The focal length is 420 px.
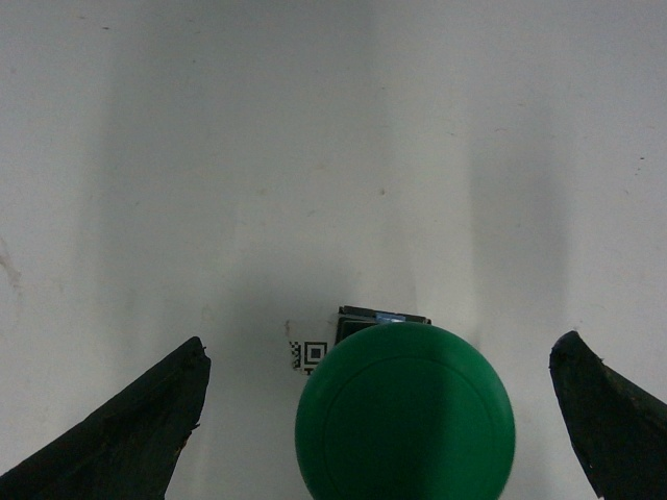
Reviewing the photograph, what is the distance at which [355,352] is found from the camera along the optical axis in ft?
0.250

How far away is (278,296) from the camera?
5.56 inches

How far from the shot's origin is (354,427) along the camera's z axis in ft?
0.249

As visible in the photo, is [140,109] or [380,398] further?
[140,109]

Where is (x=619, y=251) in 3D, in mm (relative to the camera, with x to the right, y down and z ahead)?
(105, -3, 157)

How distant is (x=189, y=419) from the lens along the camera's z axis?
0.091 metres

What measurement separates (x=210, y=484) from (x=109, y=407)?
0.078 m

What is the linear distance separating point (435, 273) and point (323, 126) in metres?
0.064

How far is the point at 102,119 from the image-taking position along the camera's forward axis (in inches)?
5.80

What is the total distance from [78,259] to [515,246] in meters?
0.152

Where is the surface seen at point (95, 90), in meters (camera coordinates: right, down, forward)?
(-0.088, -0.061, 0.148)

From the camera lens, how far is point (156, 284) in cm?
14.2

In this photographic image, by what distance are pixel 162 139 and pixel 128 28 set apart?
0.044m

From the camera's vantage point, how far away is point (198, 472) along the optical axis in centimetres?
13.6

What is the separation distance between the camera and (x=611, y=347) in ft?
0.456

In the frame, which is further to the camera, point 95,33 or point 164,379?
point 95,33

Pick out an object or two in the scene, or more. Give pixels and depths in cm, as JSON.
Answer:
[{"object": "small square QR-style label", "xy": [309, 355], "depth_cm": 14.0}, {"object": "green button", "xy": [404, 411], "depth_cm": 7.6}]

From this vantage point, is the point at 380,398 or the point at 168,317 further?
the point at 168,317
